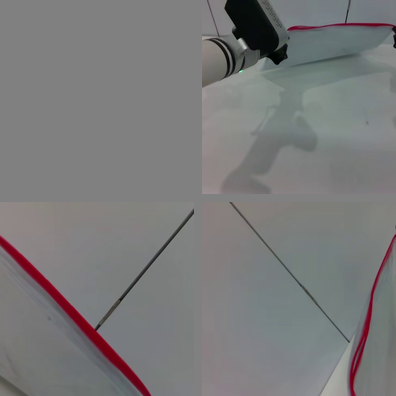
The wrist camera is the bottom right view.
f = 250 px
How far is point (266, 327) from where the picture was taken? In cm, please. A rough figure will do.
The depth of point (266, 327) is 37 centimetres.

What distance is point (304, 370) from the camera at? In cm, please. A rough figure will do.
The z-distance from the camera to point (304, 370) is 41 centimetres.

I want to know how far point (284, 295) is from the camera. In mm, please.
The depth of point (284, 295) is 387 millimetres.

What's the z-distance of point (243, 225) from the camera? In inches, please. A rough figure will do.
The distance between the lens and point (243, 225) is 13 inches.

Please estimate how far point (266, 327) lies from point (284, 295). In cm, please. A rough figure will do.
Measured point to point, point (266, 327) and point (284, 295) are 6 centimetres apart.

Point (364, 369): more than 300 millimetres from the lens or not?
Yes.

